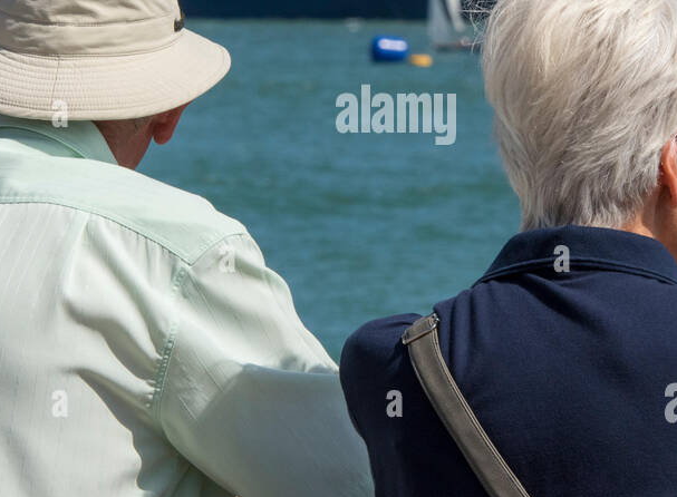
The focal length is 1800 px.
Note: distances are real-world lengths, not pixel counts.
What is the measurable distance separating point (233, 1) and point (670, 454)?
63145 millimetres

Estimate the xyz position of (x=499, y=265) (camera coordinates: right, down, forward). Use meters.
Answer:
(0.14, 0.01, 1.52)

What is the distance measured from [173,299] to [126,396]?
0.09 metres

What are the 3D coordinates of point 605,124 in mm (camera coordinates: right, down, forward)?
(222, -104, 1492)

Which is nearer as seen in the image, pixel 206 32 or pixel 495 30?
pixel 495 30

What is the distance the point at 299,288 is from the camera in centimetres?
2019

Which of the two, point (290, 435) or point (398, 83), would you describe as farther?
point (398, 83)

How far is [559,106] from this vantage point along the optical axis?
1501 millimetres

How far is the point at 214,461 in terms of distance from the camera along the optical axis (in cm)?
157

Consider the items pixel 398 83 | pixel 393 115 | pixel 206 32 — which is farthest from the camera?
pixel 206 32

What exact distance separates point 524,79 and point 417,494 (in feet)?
1.18

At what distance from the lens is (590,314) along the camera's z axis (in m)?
1.43

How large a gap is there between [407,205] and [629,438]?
2498 cm

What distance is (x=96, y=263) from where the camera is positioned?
59.8 inches

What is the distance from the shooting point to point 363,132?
1391 inches

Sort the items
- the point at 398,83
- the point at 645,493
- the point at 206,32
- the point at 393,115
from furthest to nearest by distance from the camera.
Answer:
the point at 206,32
the point at 398,83
the point at 393,115
the point at 645,493

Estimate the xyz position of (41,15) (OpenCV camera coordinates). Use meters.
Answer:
(-0.27, -0.22, 1.67)

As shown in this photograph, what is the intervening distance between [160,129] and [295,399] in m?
0.33

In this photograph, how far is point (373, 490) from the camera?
164cm

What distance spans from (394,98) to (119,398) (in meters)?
36.3

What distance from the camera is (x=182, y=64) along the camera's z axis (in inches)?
66.8

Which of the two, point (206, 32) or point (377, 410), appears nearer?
point (377, 410)

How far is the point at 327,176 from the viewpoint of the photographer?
29138 mm
